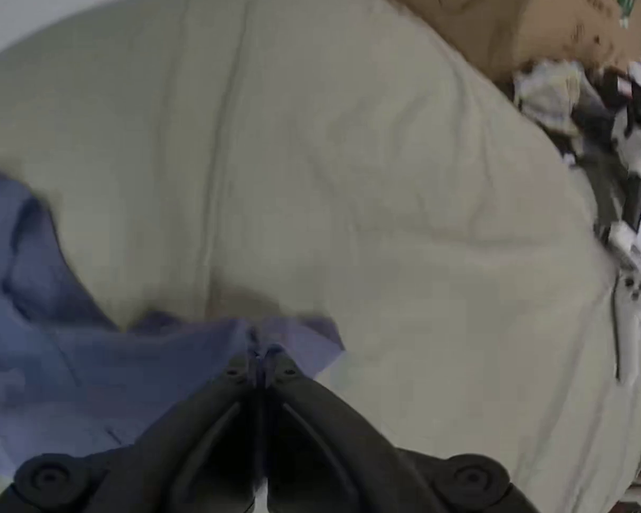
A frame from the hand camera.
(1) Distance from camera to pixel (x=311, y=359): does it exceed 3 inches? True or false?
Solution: True.
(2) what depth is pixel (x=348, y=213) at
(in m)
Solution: 0.232 metres.
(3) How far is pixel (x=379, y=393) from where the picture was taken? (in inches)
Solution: 7.2 inches.
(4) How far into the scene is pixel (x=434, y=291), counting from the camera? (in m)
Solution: 0.216 metres.
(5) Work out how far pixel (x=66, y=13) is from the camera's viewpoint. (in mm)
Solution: 393 millimetres.
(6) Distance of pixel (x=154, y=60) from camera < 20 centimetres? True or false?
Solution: False.
